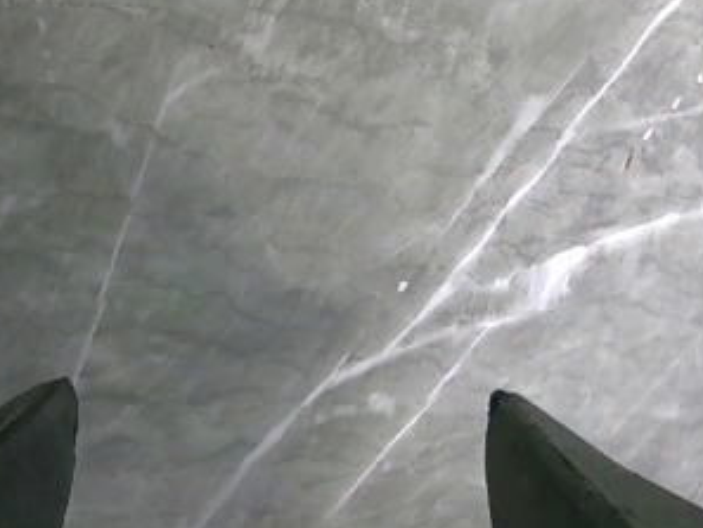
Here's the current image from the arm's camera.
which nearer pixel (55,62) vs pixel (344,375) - pixel (55,62)
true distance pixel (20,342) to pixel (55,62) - 50 mm
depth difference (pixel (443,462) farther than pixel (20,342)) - 71 mm
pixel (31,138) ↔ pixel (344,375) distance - 87 mm
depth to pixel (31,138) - 151 mm
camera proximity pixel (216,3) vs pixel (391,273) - pixel (216,3)
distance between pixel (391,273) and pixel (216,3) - 71 mm
